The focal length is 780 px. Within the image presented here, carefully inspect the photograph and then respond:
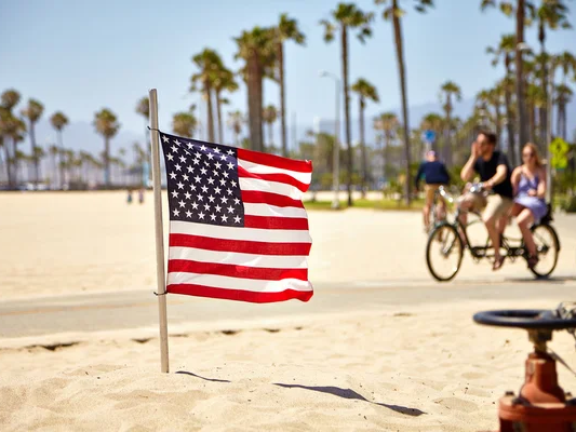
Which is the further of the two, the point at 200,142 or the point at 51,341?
the point at 51,341

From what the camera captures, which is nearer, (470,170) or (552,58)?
(470,170)

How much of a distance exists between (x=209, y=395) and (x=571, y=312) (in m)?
2.56

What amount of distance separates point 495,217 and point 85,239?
1639 centimetres

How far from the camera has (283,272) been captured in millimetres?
5446

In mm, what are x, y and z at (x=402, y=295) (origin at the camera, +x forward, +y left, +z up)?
(10500, -1541, -1069)

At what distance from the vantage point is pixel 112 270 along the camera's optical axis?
15.1 m

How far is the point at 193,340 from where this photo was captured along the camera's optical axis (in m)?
7.68

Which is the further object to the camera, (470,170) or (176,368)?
(470,170)

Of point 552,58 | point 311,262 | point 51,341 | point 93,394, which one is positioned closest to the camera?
point 93,394

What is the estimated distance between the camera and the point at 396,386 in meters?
5.62

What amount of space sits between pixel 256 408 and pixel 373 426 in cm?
71

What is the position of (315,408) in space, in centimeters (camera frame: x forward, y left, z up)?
(483, -17, -119)

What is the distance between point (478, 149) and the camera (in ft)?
37.4

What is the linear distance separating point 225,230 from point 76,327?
3.74 metres

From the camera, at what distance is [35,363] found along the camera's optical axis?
22.3 feet

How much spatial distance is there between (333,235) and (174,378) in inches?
742

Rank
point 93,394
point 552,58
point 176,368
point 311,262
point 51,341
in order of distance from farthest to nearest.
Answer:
point 552,58
point 311,262
point 51,341
point 176,368
point 93,394

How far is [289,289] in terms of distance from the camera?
541 centimetres

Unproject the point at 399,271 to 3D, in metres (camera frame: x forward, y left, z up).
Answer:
(13.91, -1.98, -0.99)

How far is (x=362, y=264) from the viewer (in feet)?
50.8

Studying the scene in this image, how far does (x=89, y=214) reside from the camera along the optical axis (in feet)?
146

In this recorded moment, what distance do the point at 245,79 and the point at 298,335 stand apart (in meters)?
67.6
